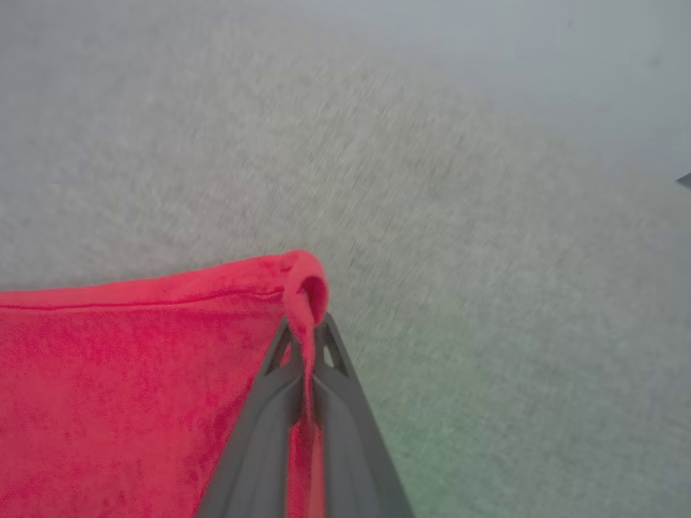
1. closer to camera: the spot at pixel <620, 378> or the spot at pixel <239, 439>? Format: JSON
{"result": "spot at pixel <239, 439>"}
2. The spot at pixel <468, 157> and the spot at pixel <238, 292>: which is further from the camera? Format: JSON
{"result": "spot at pixel <468, 157>"}
3. From the camera's point of view, which is nearer: the spot at pixel <533, 116> or the spot at pixel <55, 207>? Format: JSON
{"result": "spot at pixel <55, 207>"}
4. How far off is the spot at pixel <568, 160> from whoever took this picture? Give it in centimeters. Format: JSON
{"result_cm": 17.7}
5. How much distance lies between the spot at pixel <620, 378> and the spot at pixel <239, 439>, point to point? Give it in centimeters. Format: JSON
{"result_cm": 15.4}
